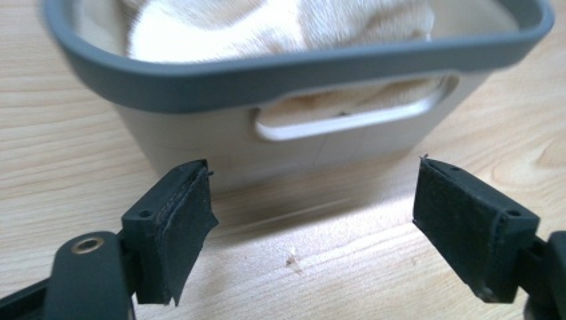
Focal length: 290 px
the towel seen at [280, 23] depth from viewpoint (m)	0.126
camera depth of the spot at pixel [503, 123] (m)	0.213
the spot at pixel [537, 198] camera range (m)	0.179
